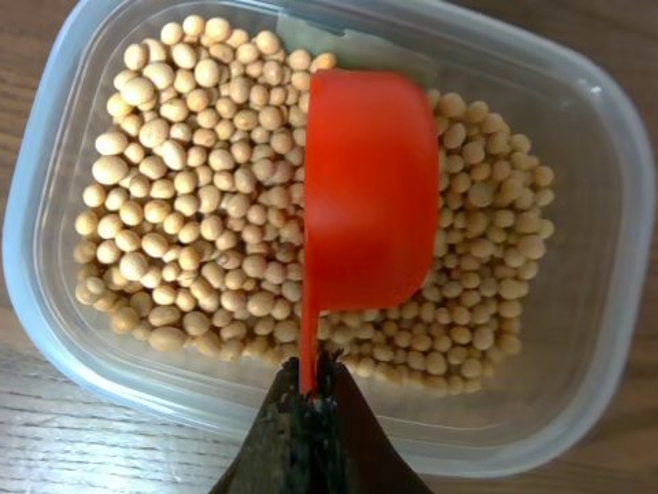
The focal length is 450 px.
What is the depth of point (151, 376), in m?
0.115
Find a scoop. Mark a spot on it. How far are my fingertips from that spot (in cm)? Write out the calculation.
Where the fingertips would meet: at (300, 408), depth ≈ 9.5 cm
Scoop: at (370, 131), depth ≈ 9.8 cm
Ahead = object depth − fingertip depth = 9.8 − 9.5 = 0.3 cm
Right of the fingertips ≈ 1.5 cm
Down from the fingertips ≈ -6.0 cm
Distance = √(ahead² + right² + down²) = √(0.3² + 1.5² + (-6.0)²) = 6.2 cm
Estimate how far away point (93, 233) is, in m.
0.119
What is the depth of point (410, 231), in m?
0.096
